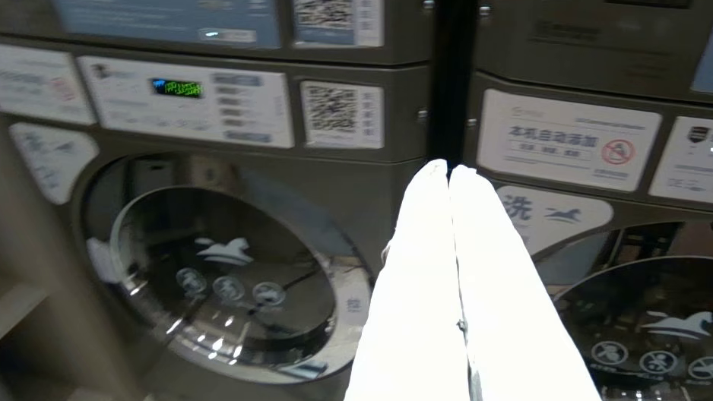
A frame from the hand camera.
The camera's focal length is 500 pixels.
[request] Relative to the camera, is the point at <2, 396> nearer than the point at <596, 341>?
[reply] No.
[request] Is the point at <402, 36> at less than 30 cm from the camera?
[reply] No.
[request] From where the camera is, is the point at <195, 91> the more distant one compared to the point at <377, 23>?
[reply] Yes.
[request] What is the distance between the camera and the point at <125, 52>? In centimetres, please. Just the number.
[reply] 65.8
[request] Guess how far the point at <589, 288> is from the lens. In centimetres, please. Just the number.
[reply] 69.5
